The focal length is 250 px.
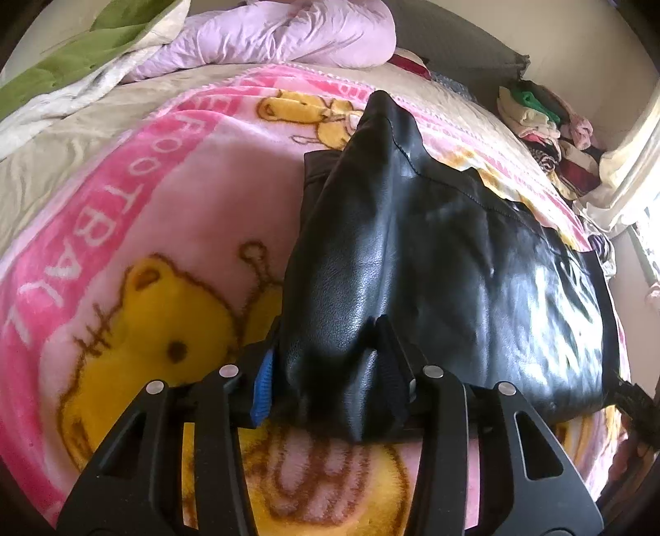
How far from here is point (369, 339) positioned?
111 millimetres

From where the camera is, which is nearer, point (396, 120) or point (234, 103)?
point (396, 120)

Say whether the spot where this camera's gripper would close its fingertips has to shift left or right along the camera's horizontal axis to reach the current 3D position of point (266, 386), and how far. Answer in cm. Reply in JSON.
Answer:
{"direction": "left", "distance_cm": 2.2}

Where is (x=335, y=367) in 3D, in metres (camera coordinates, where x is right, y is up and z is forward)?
(0.002, -0.044, 0.101)

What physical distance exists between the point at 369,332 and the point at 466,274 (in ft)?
0.290

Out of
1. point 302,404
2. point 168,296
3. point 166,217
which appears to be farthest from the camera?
point 166,217

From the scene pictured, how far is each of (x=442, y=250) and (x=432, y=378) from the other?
0.108 metres

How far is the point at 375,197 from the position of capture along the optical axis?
13.6 centimetres

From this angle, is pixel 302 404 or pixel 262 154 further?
pixel 262 154

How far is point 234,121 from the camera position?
0.807 feet

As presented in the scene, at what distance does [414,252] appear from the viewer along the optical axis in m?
0.152

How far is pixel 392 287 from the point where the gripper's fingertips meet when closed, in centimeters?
4.1

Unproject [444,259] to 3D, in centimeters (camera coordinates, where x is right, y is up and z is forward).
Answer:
(7.5, 0.2, 15.6)

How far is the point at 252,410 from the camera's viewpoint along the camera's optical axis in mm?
64

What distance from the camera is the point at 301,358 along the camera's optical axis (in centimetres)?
9.9

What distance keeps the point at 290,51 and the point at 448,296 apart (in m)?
0.724

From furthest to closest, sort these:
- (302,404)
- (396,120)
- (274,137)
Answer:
(274,137) > (396,120) > (302,404)

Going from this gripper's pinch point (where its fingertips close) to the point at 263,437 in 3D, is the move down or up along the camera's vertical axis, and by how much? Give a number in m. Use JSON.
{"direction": "down", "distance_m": 0.050}

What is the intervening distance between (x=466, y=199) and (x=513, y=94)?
1810 millimetres

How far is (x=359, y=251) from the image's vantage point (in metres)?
0.120

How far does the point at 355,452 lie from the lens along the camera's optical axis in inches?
4.06

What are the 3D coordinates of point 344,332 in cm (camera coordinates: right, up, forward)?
(0.6, -2.9, 10.5)

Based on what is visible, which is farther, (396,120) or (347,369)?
(396,120)

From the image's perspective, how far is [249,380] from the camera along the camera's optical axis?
0.074 m

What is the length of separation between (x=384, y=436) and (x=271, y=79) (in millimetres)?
484

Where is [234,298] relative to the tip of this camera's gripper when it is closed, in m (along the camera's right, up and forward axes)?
(-0.056, 0.014, 0.010)

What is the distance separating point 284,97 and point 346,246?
1.061 ft
